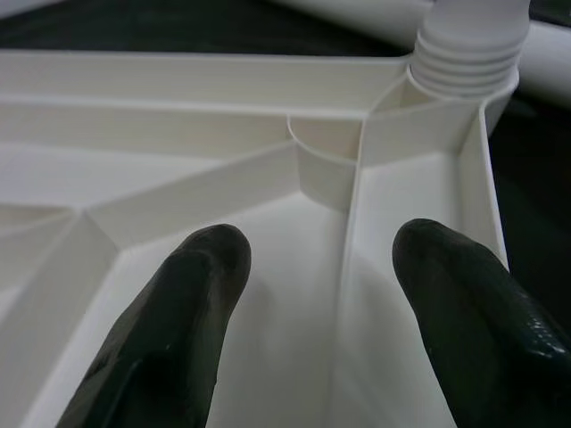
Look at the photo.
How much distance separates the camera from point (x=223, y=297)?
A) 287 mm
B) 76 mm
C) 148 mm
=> B) 76 mm
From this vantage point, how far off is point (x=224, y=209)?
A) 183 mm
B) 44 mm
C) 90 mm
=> A) 183 mm
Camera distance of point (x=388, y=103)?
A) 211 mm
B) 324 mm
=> A) 211 mm
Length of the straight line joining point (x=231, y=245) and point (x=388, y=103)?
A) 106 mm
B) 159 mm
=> B) 159 mm
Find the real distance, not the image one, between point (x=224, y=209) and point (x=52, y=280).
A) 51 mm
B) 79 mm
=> B) 79 mm
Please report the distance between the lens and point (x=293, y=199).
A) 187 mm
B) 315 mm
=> A) 187 mm
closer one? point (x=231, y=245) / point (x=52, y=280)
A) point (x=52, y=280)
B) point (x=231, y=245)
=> B) point (x=231, y=245)
